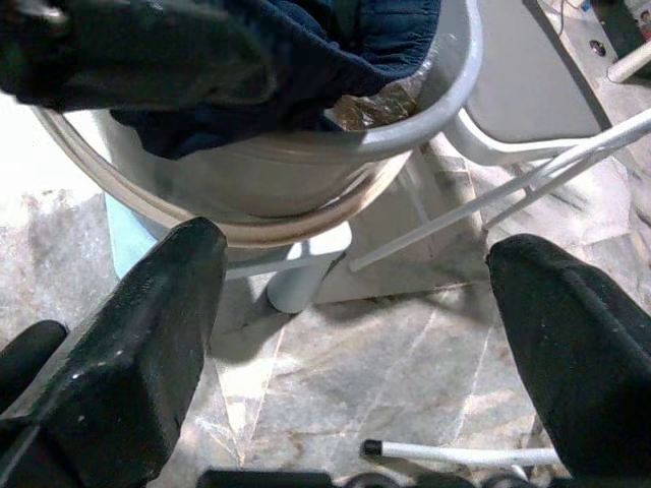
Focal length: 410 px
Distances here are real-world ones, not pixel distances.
Distance from the spot at (580, 133) to the spot at (435, 69)?

46.3 centimeters.

i need the depth for the spot at (146, 191)

29.8 centimeters.

Tell me the distance between the spot at (445, 251) and the spot at (126, 463).

98.5 centimeters.

quick check: the spot at (445, 251) or the spot at (435, 69) closer to cam?

The spot at (435, 69).

From where this photo was taken, how far away is the spot at (529, 78)?

65.7 centimeters.

Find the distance between the spot at (126, 463) and the camera.

6.3 centimeters.

Determine the distance from the spot at (600, 399) to the spot at (146, 191).

29.5 centimeters.

